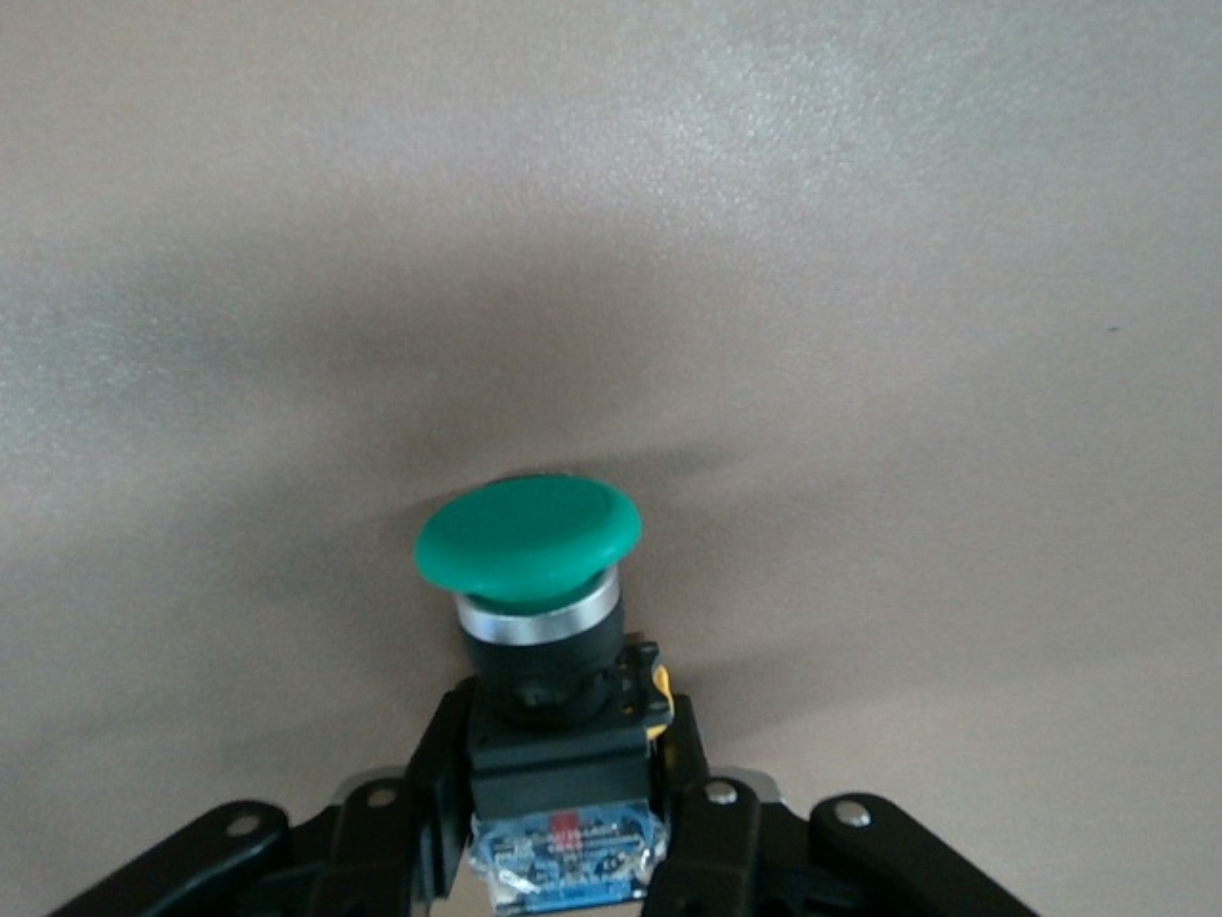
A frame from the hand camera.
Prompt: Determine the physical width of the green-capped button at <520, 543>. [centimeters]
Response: approximately 3.7 centimeters

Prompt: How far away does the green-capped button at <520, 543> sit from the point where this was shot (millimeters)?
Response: approximately 124 millimeters

